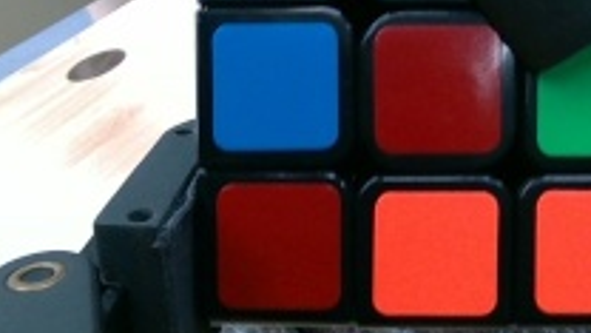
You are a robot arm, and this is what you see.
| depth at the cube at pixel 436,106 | 81 mm |
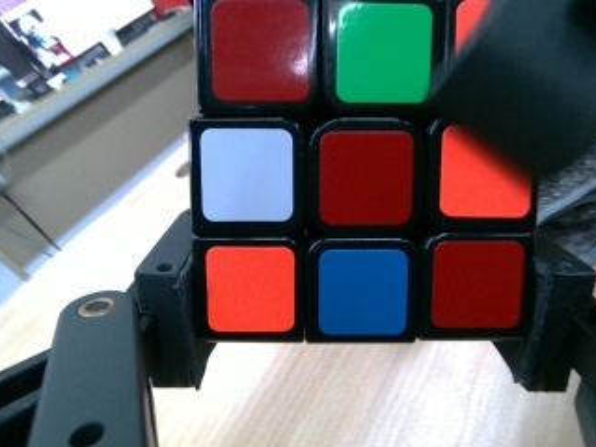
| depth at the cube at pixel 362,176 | 74 mm |
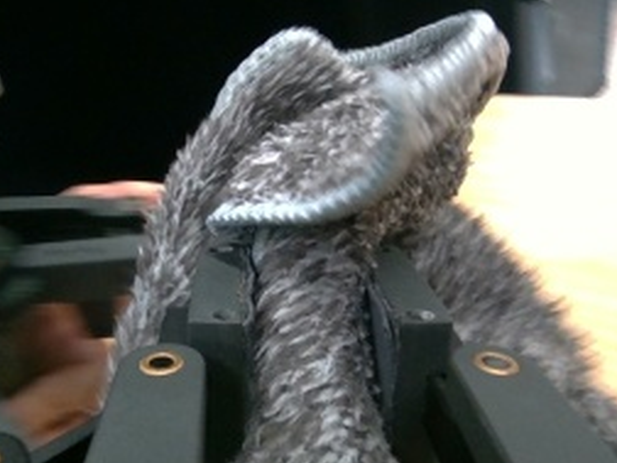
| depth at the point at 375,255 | 94 mm |
